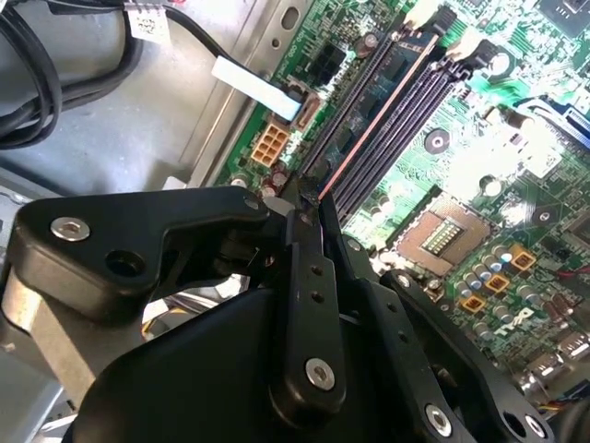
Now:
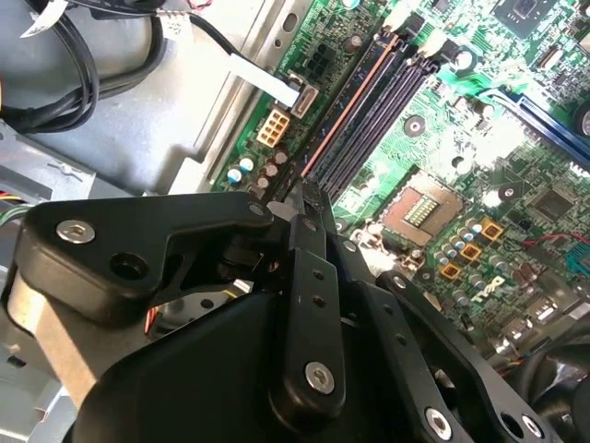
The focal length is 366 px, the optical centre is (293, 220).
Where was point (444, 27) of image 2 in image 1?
[477, 23]
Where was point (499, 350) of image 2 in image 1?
[524, 387]
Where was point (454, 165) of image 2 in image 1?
[482, 186]
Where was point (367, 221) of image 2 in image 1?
[378, 247]
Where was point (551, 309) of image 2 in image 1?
[586, 345]
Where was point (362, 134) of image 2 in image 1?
[376, 151]
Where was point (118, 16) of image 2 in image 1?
[81, 10]
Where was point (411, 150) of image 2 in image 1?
[432, 169]
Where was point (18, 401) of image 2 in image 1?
out of view
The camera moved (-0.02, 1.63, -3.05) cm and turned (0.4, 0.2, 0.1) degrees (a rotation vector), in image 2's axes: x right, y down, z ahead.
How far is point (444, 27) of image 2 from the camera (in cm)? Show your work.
Same point in image 1: (477, 23)
Lens distortion: small
Corrected for the turn = (477, 23) rotated by (-0.4, -0.2, -0.1) degrees = (474, 26)
Shift in x = 474 − 444 = 30 px
Pixels from centre = 474 − 293 = 181 px
Depth = (focal length × move right − pixels from centre × move ahead) / shift = (366 × (-0.02) − 181 × (-3.05)) / 30 = (-7.32 − (-552.05)) / 30 = 544.73 / 30 = 18.2 cm
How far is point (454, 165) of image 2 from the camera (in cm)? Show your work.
Same point in image 1: (482, 186)
Lens distortion: small
Corrected for the turn = (482, 186) rotated by (-0.4, -0.2, -0.1) degrees = (480, 188)
Shift in x = 480 − 454 = 26 px
Pixels from centre = 480 − 293 = 187 px
Depth = (focal length × move right − pixels from centre × move ahead) / shift = (366 × (-0.02) − 187 × (-3.05)) / 26 = (-7.32 − (-570.35)) / 26 = 563.03 / 26 = 21.7 cm
